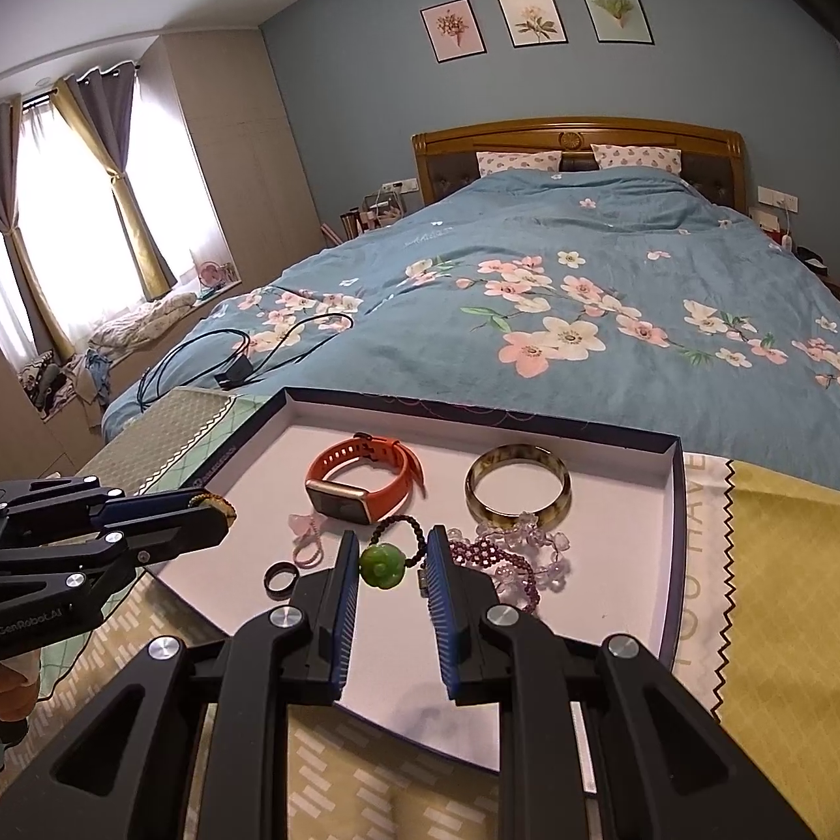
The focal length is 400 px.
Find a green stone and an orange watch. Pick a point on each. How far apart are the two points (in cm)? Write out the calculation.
Green stone: at (382, 564), depth ~ 12.2 cm
Orange watch: at (335, 499), depth ~ 23.2 cm
Difference in the image plane ~ 3.0 cm
Depth difference = 23.2 - 12.2 = 11.0 cm
Total distance = sqrt(difference in the image plane**2 + depth difference**2) = sqrt(3.0**2 + 11.0**2) = 11.4 cm
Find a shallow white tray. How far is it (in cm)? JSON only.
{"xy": [629, 488], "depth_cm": 20.8}
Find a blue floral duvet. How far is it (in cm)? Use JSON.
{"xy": [614, 297], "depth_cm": 59.4}
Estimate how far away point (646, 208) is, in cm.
107.9
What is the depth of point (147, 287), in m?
2.072
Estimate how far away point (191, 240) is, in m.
2.232
